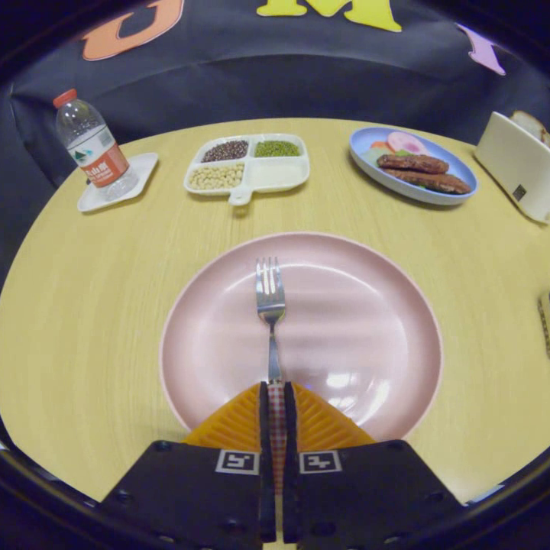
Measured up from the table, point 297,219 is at 0.0 cm.
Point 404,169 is 2.9 cm above the table.
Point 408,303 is 1.7 cm above the table.
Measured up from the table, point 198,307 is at 1.8 cm.
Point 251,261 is 1.8 cm above the table.
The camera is 19.6 cm above the table.
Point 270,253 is 1.8 cm above the table.
